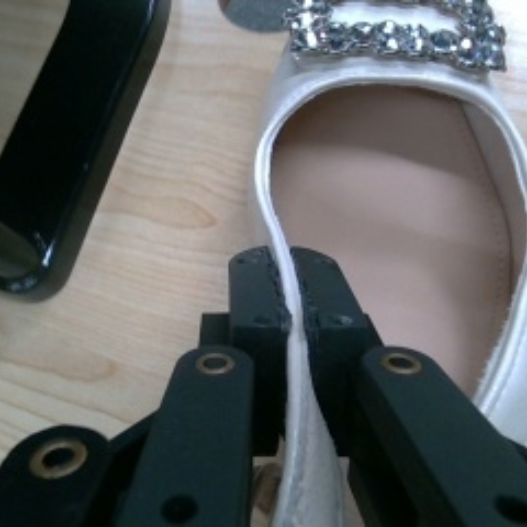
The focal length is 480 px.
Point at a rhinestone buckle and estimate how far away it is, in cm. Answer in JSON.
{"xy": [466, 49], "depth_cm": 11.5}
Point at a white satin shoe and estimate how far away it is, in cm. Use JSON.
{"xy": [398, 187], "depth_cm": 14.9}
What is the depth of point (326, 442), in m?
0.082
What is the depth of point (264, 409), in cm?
8.1
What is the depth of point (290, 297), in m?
0.091
